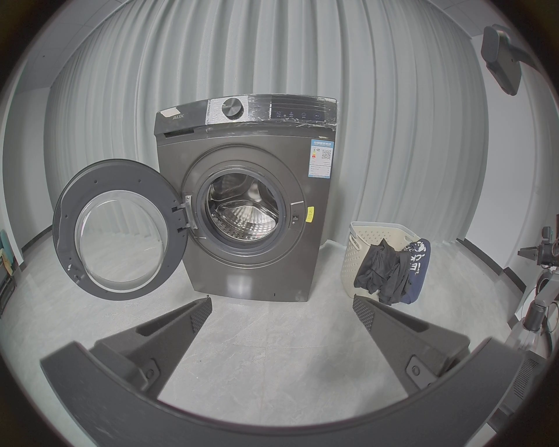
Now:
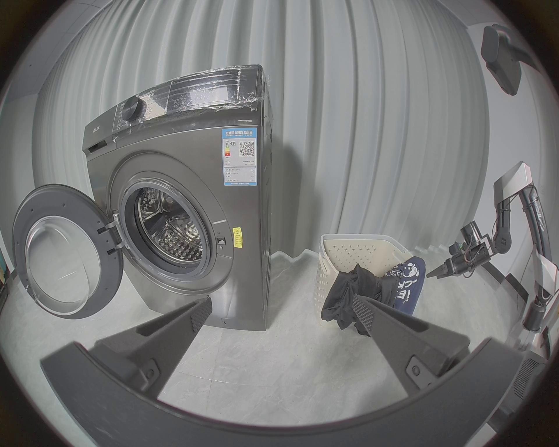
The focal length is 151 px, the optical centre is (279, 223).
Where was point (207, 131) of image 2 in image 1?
[301, 138]
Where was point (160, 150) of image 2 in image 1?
[258, 145]
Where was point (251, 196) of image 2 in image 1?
[325, 185]
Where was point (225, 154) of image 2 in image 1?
[312, 155]
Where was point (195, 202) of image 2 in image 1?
[280, 187]
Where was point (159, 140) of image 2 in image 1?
[259, 138]
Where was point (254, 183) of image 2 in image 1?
[328, 177]
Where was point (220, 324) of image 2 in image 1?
[269, 297]
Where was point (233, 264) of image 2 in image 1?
[300, 237]
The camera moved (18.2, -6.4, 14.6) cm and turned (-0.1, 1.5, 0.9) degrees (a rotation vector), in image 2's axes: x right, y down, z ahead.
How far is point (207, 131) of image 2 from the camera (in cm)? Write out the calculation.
Match in image 1: (301, 138)
Lens distortion: too large to triangulate
Estimated depth ≈ 24.1 cm
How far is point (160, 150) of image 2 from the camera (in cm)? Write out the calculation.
Match in image 1: (258, 145)
Lens distortion: too large to triangulate
Estimated depth ≈ 25.2 cm
